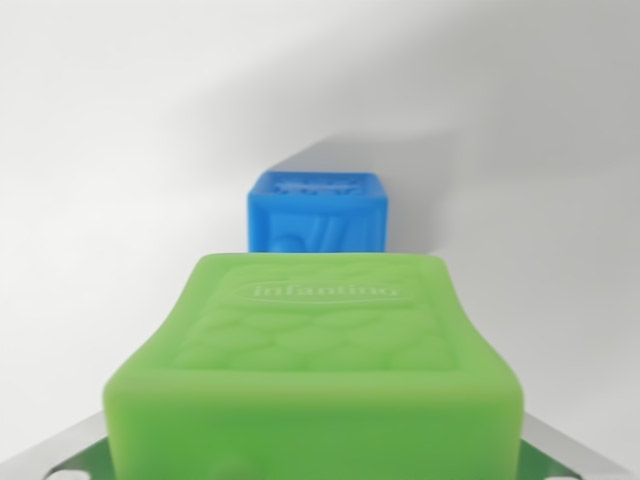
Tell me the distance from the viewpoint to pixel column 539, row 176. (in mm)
236 millimetres
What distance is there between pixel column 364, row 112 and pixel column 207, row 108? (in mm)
70 millimetres
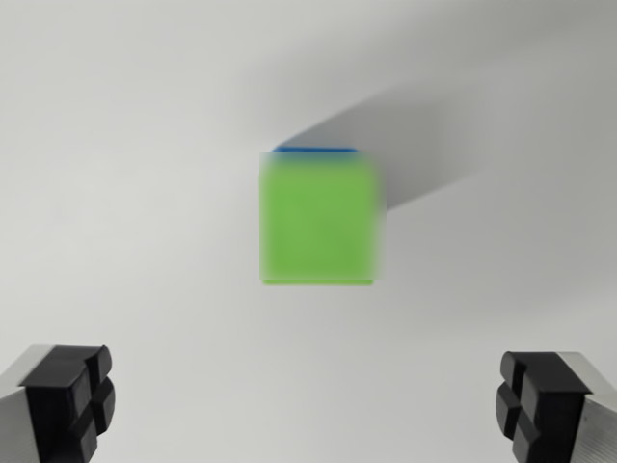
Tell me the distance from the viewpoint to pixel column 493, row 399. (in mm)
372 millimetres
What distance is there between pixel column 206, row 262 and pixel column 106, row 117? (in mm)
114 millimetres
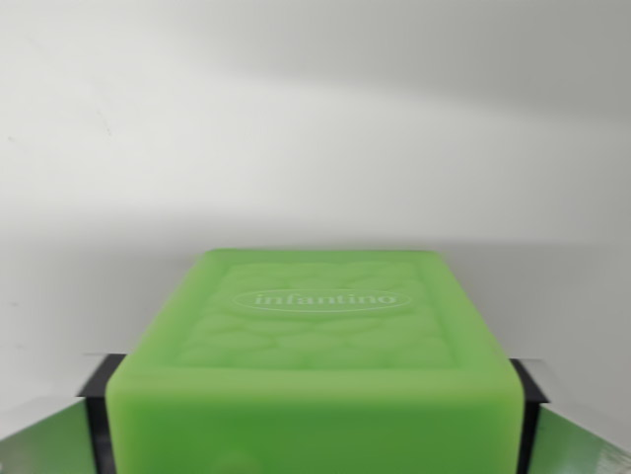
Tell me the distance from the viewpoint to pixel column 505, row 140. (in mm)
105 millimetres
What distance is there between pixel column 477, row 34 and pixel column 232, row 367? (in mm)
78 millimetres
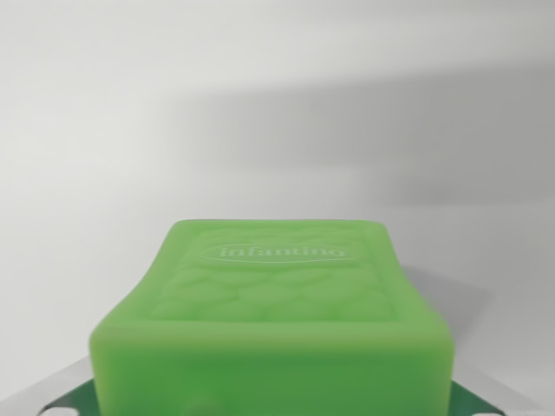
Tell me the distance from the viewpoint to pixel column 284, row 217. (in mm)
250 millimetres
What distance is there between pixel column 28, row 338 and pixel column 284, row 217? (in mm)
176 millimetres
